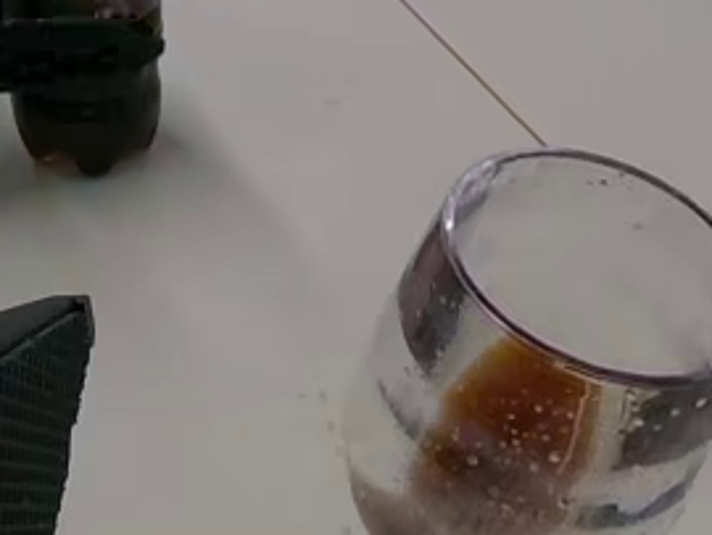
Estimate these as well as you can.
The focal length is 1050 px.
Which is farther from the spot the photo was taken from, point (470, 101) or point (452, 428)?
[a] point (470, 101) [b] point (452, 428)
a
What's the distance to point (178, 225) from the camera position?
[a] 136.8 cm [b] 247.0 cm [c] 75.8 cm [d] 42.0 cm
d
Measure how far point (259, 249) and point (178, 225) are from each other.
[a] 3.5 cm [b] 1.7 cm
a
How far into the scene is point (346, 93), counting from the camera?
[a] 10.9 cm [b] 50.2 cm [c] 5.0 cm [d] 23.3 cm
b
Length of the straight line joining point (130, 188) and point (470, 101)?
[a] 17.5 cm [b] 8.5 cm [c] 2.0 cm [d] 4.1 cm
a
